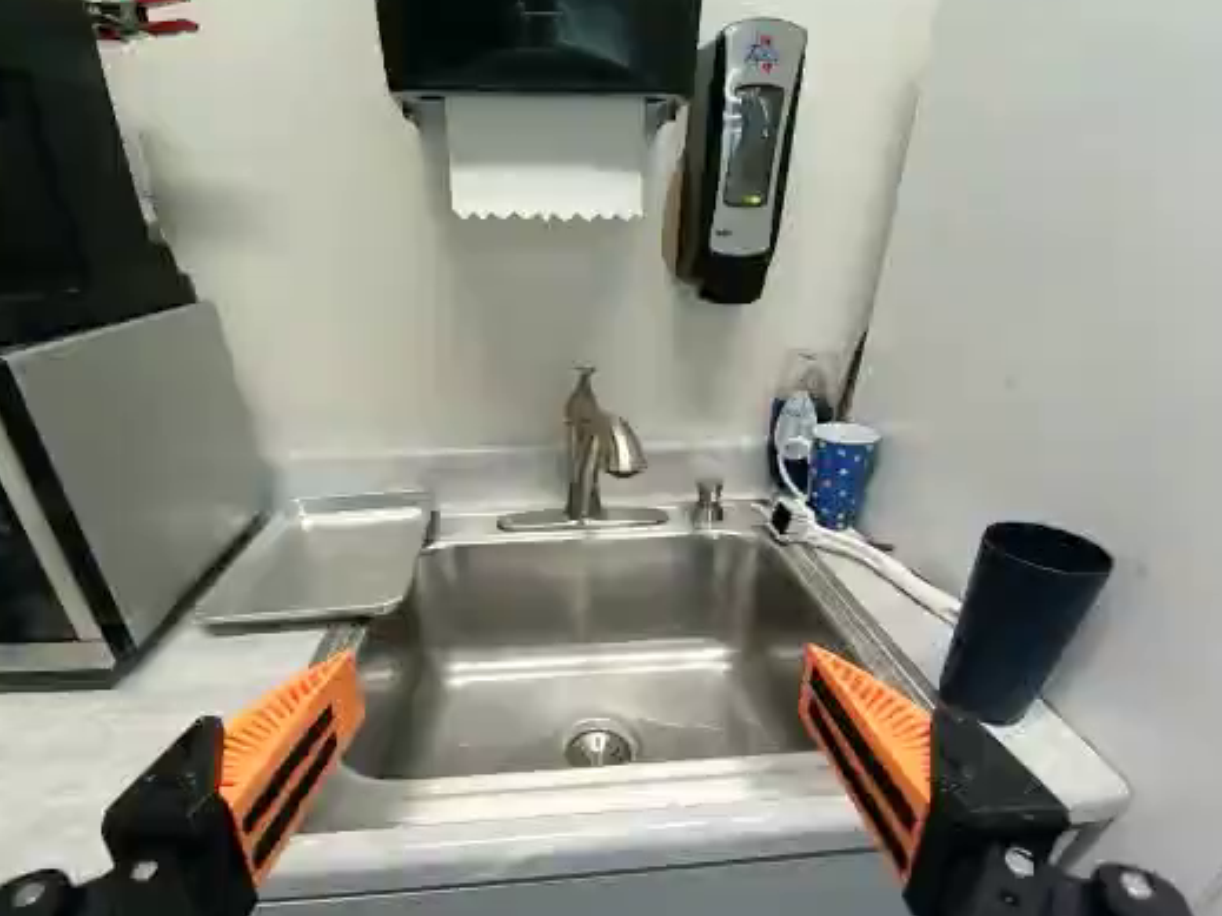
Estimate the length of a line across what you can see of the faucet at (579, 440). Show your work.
Physical span ≈ 21.3 cm
Endpoints: (577, 380), (582, 526)
Span in pixels = √((582 - 577)² + (526 - 380)²) = 146 px
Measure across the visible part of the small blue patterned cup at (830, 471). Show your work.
Physical span ≈ 7.6 cm
Endpoints: (811, 466), (865, 482)
Span in pixels = √((865 - 811)² + (482 - 466)²) = 56 px
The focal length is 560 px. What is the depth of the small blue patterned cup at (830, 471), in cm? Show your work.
Depth = focal length · physical span / span in pixels = 560 · 7.6 / 56 = 76.0 cm
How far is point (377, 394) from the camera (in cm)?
85.4
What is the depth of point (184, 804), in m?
0.107
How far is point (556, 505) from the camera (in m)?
0.924
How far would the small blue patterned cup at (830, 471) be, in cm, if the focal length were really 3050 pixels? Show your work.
Depth = focal length · physical span / span in pixels = 3050 · 7.6 / 56 = 413.9 cm
